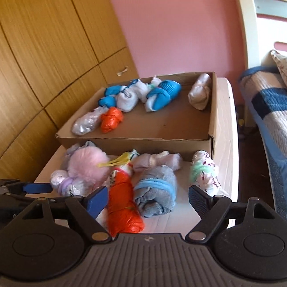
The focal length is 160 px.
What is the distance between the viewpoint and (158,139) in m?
0.220

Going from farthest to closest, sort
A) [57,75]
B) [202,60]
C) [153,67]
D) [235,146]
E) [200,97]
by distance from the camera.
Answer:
[153,67] > [202,60] > [57,75] > [200,97] > [235,146]

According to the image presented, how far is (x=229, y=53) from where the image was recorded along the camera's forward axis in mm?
706

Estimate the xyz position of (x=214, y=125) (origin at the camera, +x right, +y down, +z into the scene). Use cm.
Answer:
(9.0, -2.3, 19.7)

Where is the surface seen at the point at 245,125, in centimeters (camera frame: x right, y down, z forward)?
(62.5, -12.0, 87.6)

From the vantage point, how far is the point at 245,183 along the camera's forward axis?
0.644m

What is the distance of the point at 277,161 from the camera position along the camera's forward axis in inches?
12.71

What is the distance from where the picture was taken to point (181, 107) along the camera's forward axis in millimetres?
328

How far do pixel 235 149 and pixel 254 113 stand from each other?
0.429 meters

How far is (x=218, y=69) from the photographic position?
797 millimetres

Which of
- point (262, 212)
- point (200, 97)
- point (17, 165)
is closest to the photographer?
point (262, 212)

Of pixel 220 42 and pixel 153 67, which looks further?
pixel 153 67

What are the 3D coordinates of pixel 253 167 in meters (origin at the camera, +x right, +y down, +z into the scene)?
(0.547, 0.113, 0.685)

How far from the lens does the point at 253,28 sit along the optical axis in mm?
489

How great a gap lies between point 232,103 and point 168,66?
26.73 inches

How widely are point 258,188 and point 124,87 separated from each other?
697 millimetres

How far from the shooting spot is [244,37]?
551 mm

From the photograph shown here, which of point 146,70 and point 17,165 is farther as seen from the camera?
point 146,70

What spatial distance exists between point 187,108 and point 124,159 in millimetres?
172

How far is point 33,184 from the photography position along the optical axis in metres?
0.219

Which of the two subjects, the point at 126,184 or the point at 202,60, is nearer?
the point at 126,184

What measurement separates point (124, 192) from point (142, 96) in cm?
23.7

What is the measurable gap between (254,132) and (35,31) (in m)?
1.136
